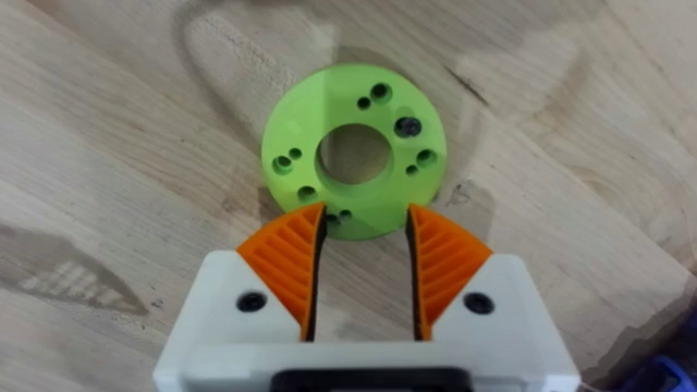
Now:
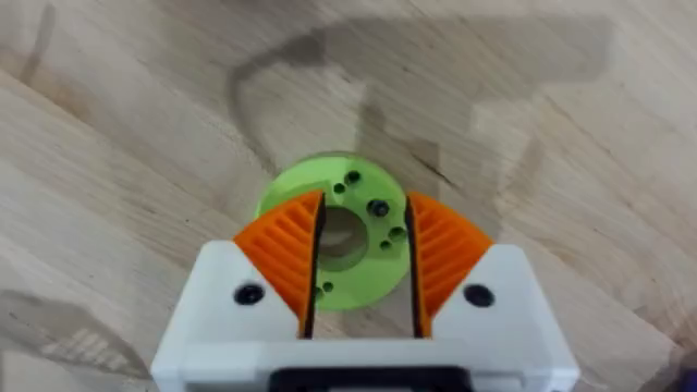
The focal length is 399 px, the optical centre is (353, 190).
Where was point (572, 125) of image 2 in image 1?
[625, 37]
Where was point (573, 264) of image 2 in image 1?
[604, 193]
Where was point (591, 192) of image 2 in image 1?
[635, 115]
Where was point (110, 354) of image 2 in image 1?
[100, 288]
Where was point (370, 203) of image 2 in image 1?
[398, 121]
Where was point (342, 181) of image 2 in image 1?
[367, 95]
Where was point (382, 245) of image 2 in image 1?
[408, 170]
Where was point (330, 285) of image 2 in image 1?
[348, 213]
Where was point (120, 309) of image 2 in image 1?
[108, 241]
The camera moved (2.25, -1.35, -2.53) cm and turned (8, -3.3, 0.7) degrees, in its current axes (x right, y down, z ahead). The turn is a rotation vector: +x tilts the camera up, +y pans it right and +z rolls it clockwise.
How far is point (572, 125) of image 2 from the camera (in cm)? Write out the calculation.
In image 1: (625, 37)
Lens distortion: small
Without the rotation = (625, 37) rotated by (-8, 3.3, -0.7) degrees = (645, 90)
Disparity in x = 645 − 572 = 73 px
Pixels from centre = 645 − 353 = 292 px
Depth = (focal length × move right − pixels from centre × move ahead) / disparity = (399 × 2.25 − 292 × (-2.53)) / 73 = (897.75 − (-738.76)) / 73 = 1636.51 / 73 = 22.4 cm
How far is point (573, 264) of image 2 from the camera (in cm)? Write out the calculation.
In image 1: (604, 193)
Lens distortion: small
Without the rotation = (604, 193) rotated by (-8, 3.3, -0.7) degrees = (641, 247)
Disparity in x = 641 − 573 = 68 px
Pixels from centre = 641 − 353 = 288 px
Depth = (focal length × move right − pixels from centre × move ahead) / disparity = (399 × 2.25 − 288 × (-2.53)) / 68 = (897.75 − (-728.64)) / 68 = 1626.39 / 68 = 23.9 cm
